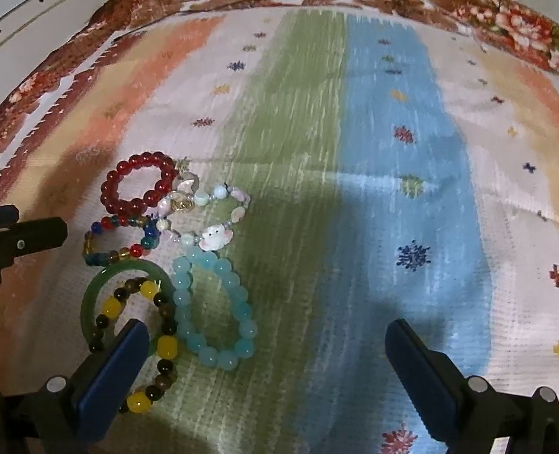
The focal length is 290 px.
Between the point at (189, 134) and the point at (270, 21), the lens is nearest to the point at (189, 134).
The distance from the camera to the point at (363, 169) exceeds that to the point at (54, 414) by 17.4 centimetres.
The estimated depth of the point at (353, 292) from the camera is 16.9 centimetres.
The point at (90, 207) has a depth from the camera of 22.3 centimetres.
